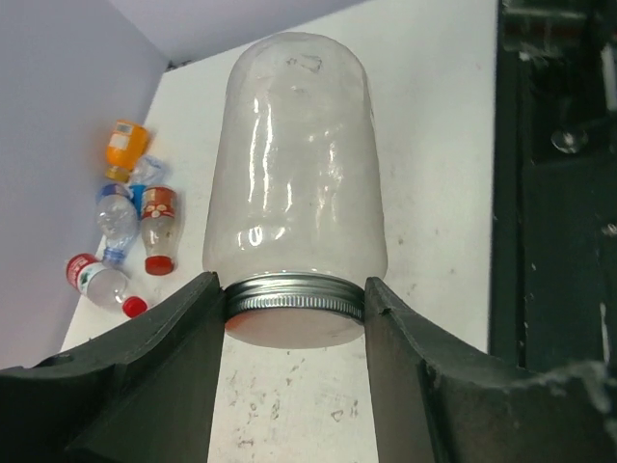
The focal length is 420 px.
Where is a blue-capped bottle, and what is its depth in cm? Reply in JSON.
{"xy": [118, 221], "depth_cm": 67.0}
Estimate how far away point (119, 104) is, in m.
0.858
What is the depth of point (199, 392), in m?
0.112
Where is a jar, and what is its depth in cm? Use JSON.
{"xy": [293, 255], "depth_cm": 13.5}
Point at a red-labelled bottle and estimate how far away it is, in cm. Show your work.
Position in the image: (157, 226)
Opposite edges: (158, 185), (158, 275)
Size in pixels = 275 - 185 = 90 px
Actual size ≈ 14.9 cm
Depth = focal length * actual size / size in pixels = 420 * 14.9 / 90 = 69.5 cm
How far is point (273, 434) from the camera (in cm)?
47.0
